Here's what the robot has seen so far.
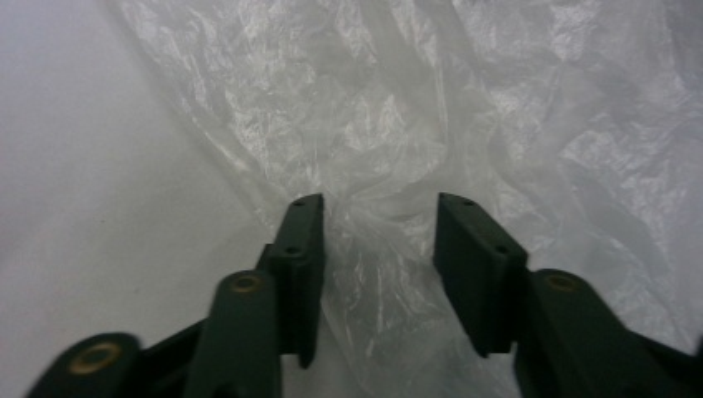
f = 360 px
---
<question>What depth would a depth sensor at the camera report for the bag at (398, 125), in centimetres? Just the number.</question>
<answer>12.3</answer>
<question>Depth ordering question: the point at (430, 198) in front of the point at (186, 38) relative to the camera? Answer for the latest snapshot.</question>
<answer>Yes</answer>
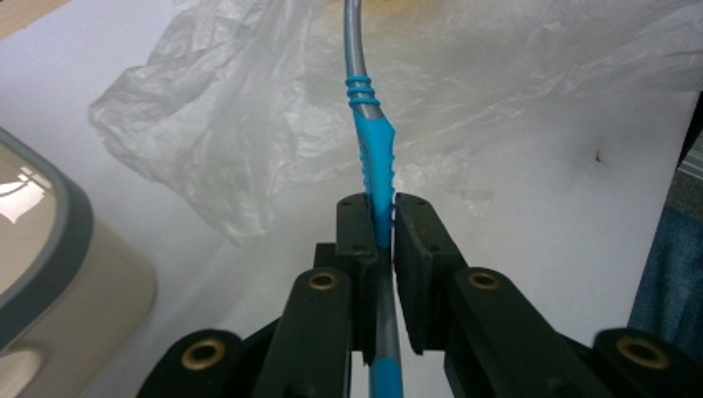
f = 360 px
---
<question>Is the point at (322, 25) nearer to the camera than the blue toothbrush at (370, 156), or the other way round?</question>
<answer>blue toothbrush at (370, 156)</answer>
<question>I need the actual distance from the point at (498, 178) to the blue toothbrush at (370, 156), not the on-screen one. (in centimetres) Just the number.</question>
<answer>17.9</answer>
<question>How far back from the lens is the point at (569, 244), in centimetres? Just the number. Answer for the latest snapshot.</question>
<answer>22.0</answer>
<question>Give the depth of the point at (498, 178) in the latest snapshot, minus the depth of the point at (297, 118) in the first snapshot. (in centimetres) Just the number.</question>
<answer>11.9</answer>
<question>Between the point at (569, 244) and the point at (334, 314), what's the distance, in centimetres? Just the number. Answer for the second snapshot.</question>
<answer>21.0</answer>
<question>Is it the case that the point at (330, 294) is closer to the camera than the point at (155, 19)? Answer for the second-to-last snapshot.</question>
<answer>Yes</answer>
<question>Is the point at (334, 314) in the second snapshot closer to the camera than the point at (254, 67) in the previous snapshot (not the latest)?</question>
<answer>Yes</answer>
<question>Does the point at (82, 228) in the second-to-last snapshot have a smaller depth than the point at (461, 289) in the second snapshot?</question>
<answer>No</answer>
